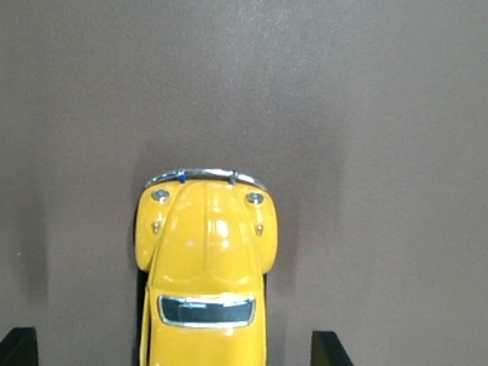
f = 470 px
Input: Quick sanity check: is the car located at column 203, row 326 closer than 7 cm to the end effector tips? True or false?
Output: true
